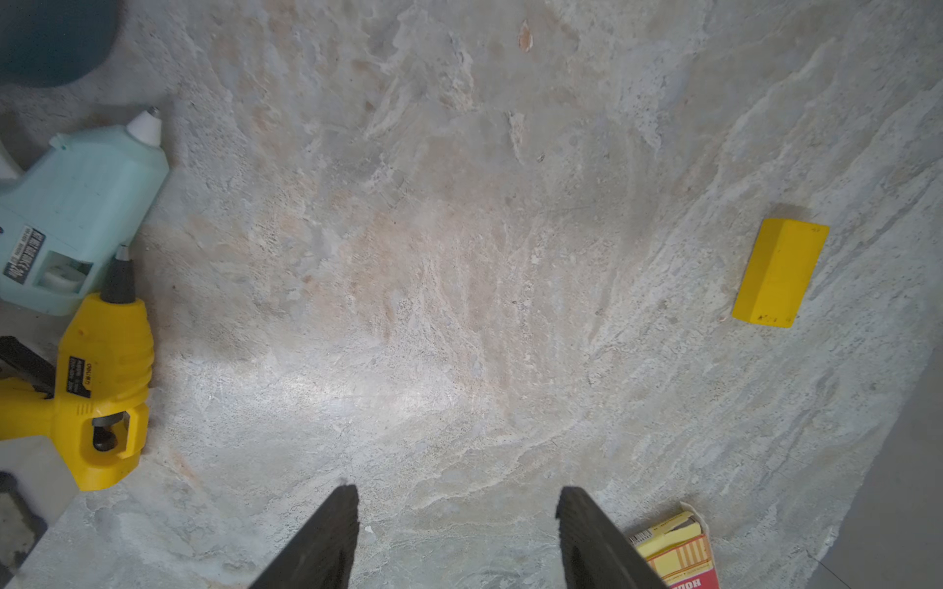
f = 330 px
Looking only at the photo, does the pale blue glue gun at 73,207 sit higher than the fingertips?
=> yes
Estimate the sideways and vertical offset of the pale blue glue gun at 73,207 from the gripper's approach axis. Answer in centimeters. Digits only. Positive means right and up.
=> -18.3, 6.0
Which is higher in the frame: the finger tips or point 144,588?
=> the finger tips
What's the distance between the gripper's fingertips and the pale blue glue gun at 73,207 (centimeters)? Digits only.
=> 21.5
